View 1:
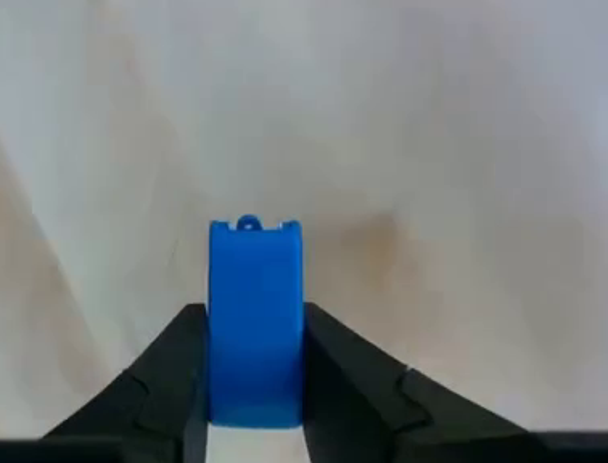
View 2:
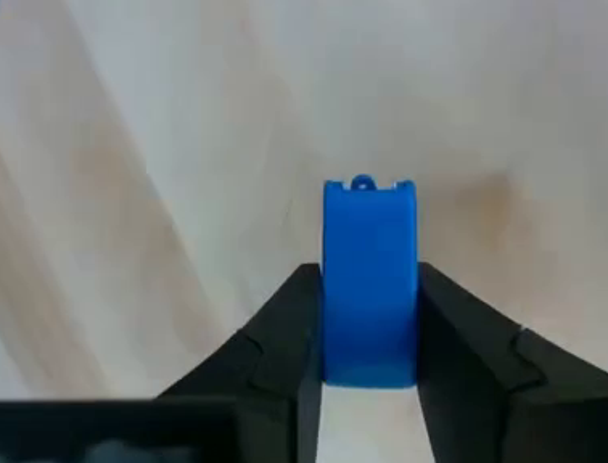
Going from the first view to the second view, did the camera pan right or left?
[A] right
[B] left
B

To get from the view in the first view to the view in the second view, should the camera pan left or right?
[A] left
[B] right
A

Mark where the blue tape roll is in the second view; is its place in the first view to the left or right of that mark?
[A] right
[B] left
B

